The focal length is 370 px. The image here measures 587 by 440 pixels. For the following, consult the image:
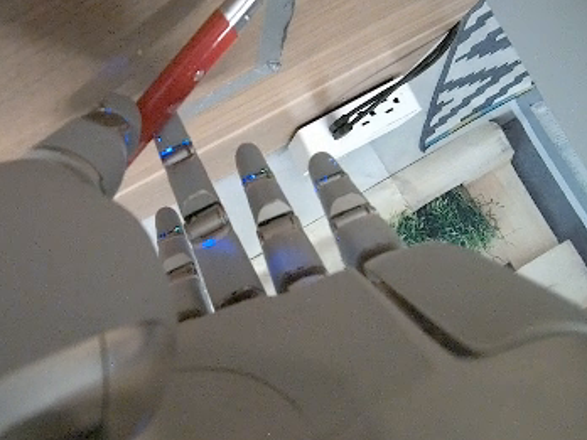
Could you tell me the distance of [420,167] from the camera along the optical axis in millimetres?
587

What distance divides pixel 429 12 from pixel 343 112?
5.70 inches

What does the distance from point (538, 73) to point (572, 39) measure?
0.463 feet

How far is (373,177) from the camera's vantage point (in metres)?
0.561

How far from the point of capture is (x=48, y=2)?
9.2cm

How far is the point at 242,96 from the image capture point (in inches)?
10.07

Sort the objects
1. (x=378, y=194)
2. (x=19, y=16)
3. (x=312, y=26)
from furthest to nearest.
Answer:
1. (x=378, y=194)
2. (x=312, y=26)
3. (x=19, y=16)

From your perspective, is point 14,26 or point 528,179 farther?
point 528,179

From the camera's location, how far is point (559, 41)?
1.320m

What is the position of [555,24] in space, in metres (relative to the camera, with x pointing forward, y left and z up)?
(1.322, -0.728, 0.531)

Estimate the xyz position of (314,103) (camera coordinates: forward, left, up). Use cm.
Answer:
(39.0, -1.7, 10.7)

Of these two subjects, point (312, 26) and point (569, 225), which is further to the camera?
point (569, 225)

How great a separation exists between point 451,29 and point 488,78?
0.244m

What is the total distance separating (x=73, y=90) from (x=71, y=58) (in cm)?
2.1

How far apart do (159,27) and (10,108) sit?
6.5 cm

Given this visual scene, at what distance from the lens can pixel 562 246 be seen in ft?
2.093

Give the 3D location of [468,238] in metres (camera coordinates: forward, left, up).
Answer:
(0.596, -0.223, -0.021)

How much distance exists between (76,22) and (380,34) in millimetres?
243

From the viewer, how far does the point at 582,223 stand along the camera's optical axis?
637 mm

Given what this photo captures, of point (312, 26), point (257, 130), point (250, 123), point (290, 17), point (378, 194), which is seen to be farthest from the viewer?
point (378, 194)

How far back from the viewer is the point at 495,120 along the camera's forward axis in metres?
0.628

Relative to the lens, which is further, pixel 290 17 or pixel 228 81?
pixel 228 81

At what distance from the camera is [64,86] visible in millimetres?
130
